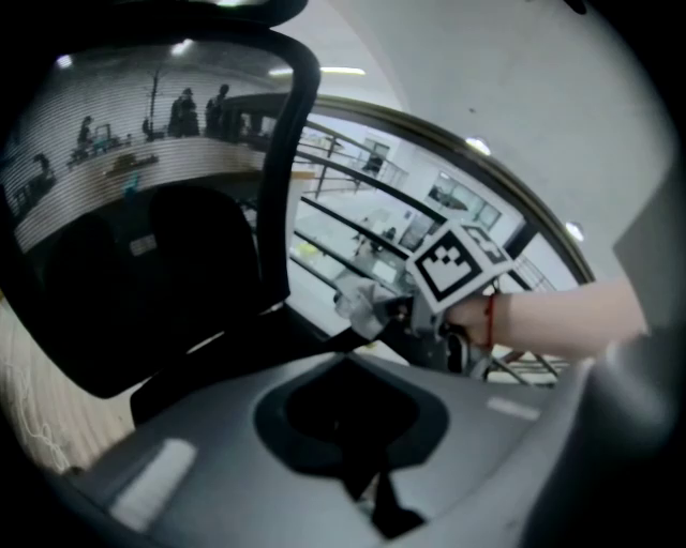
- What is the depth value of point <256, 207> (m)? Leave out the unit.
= 0.228
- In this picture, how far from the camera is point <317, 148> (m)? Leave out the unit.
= 1.688
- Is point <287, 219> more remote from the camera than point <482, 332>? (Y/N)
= Y
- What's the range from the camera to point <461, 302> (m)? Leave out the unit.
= 0.142
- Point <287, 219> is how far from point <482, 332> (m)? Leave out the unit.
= 0.572
